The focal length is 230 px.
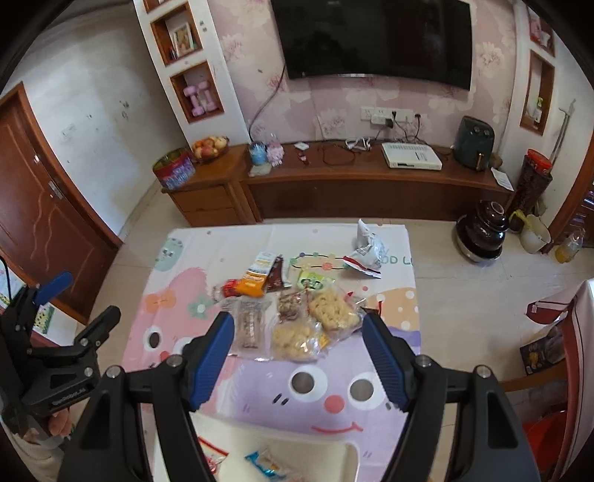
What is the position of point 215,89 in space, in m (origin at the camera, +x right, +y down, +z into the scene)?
(-0.496, -1.000, 1.035)

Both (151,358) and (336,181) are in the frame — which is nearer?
(151,358)

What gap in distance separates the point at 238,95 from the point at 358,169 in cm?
89.5

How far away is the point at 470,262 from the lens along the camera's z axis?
3.562 feet

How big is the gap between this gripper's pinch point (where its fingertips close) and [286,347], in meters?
0.260

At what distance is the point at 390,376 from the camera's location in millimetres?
76

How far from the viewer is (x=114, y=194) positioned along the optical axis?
1.661 meters

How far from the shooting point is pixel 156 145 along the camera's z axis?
2.092 meters

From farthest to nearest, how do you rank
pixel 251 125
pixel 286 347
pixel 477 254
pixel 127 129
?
pixel 127 129 > pixel 251 125 > pixel 477 254 > pixel 286 347

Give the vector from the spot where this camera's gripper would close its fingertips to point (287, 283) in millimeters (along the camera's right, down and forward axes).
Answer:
(-23, 19, 327)

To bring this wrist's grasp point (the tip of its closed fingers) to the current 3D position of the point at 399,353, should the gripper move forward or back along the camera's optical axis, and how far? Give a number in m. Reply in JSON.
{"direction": "back", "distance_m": 0.051}

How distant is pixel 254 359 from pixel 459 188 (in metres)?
1.328

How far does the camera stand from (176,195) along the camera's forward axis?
1227 millimetres

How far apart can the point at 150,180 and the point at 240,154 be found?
1640mm

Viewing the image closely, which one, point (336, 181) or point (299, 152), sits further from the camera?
point (299, 152)

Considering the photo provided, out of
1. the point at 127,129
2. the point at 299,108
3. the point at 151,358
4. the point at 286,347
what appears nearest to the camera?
the point at 286,347

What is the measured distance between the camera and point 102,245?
1631 mm

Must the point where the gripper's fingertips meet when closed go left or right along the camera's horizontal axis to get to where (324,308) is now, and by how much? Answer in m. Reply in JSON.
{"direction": "right", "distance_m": 0.045}

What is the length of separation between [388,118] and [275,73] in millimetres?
739

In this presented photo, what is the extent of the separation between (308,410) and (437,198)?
129.6cm

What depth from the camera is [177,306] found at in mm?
477

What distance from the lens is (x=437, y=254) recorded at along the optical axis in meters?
1.167

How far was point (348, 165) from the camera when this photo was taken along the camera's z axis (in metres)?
1.165

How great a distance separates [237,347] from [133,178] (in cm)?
243.3

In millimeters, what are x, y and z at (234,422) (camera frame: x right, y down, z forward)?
(-112, 296, 313)

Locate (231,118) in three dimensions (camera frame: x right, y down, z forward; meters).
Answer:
(-0.414, -0.858, 1.196)
